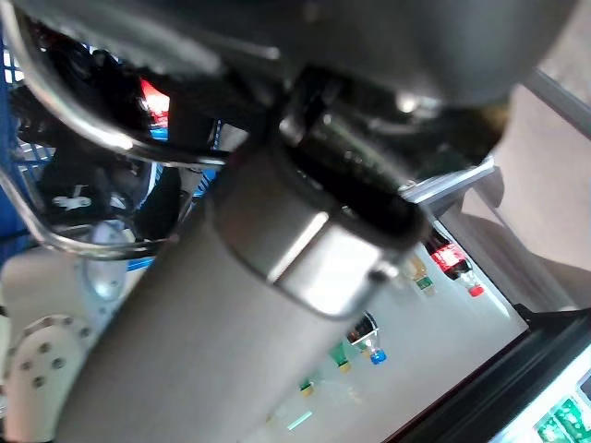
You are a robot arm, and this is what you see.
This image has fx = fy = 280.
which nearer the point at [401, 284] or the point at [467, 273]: The point at [467, 273].
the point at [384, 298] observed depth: 30.2 in.
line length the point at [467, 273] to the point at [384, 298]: 9.5 in.
